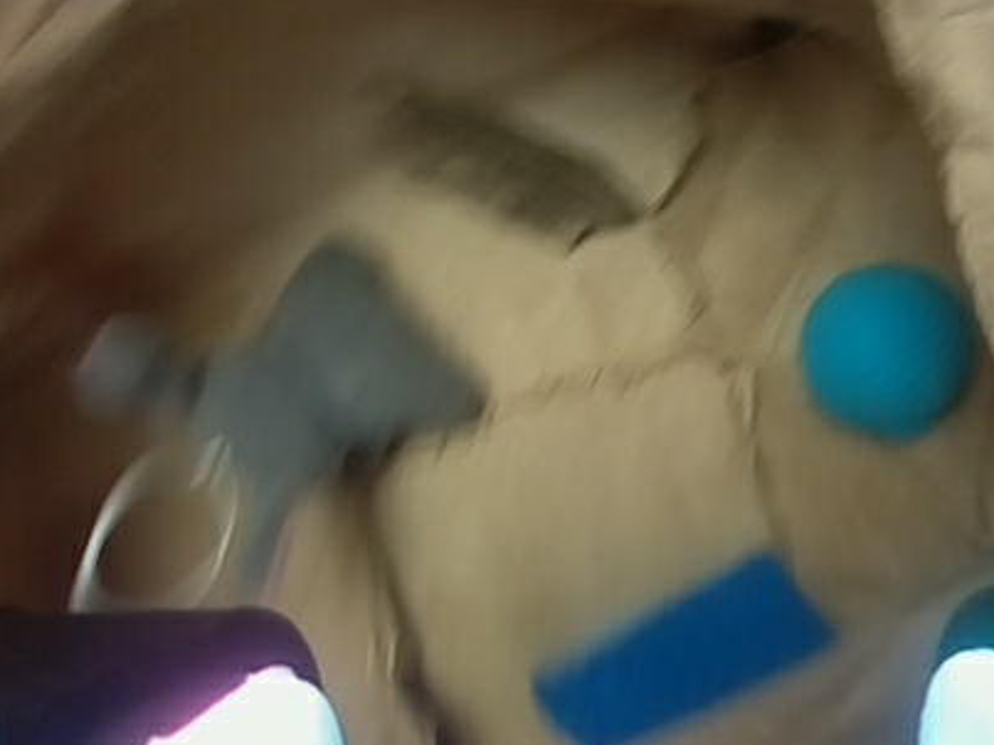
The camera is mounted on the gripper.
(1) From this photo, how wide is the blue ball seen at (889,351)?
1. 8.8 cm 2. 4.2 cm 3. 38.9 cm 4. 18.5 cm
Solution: 2
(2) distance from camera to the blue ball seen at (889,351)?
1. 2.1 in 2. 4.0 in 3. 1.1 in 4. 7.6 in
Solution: 4
